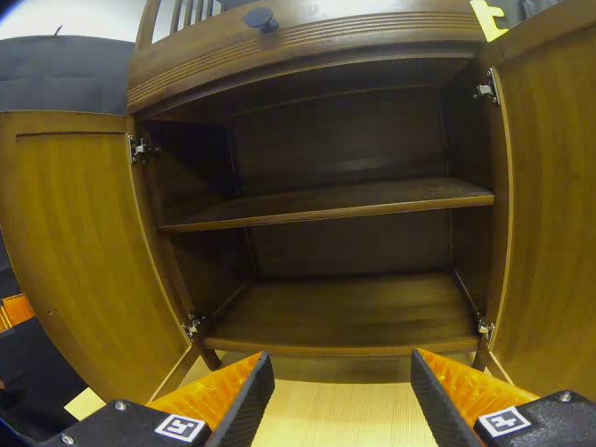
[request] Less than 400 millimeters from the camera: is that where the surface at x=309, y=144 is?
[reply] No.
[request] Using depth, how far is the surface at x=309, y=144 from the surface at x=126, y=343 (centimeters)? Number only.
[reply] 64.1
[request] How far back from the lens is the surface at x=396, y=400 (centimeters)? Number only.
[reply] 40.4
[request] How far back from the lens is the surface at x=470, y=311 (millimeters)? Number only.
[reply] 471
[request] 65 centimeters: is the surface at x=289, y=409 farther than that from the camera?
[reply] No.
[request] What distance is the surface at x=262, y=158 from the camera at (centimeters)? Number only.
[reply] 75.1
